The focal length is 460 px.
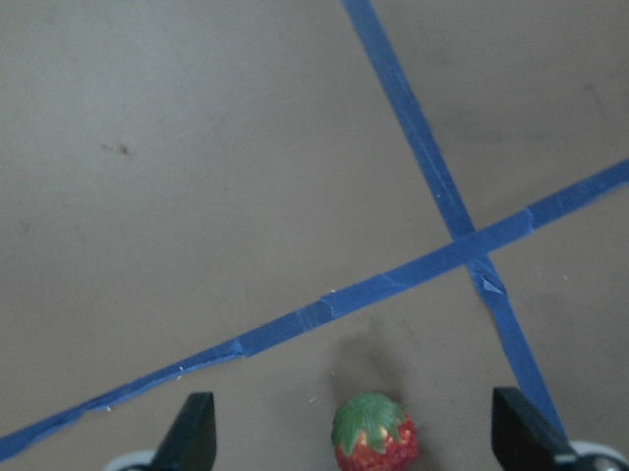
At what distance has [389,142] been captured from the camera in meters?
0.18

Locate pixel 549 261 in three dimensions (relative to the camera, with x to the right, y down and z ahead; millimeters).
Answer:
(94, 10, 182)

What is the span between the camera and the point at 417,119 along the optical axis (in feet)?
0.59

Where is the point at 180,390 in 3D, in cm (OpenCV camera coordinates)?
(-5.6, 6.4, 19.0)

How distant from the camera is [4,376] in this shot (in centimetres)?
19.1

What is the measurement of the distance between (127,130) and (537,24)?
166mm

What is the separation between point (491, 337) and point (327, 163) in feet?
0.32

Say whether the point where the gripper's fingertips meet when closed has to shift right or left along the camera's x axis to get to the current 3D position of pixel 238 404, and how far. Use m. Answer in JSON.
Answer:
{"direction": "left", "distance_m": 0.044}

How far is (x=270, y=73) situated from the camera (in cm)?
18.0

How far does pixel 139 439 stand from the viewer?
0.19 m

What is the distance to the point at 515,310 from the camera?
18.4cm

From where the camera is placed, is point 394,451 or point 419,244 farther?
point 419,244

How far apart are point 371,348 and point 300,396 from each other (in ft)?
0.12

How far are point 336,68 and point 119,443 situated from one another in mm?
179

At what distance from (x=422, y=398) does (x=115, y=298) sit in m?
0.13

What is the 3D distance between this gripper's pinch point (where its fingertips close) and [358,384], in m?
0.03

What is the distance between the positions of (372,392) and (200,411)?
0.267ft

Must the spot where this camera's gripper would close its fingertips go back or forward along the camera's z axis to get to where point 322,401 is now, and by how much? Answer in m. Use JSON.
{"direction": "forward", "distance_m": 0.029}

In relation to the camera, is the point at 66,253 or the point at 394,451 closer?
the point at 394,451

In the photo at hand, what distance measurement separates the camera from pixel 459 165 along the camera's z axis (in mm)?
181

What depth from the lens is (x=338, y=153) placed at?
181 millimetres

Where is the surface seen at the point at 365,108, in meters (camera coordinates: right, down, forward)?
(0.019, -0.051, 0.180)

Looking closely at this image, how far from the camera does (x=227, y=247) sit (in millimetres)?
185

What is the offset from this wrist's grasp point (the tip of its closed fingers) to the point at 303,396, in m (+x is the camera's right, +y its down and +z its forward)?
(-0.017, 0.009, 0.028)
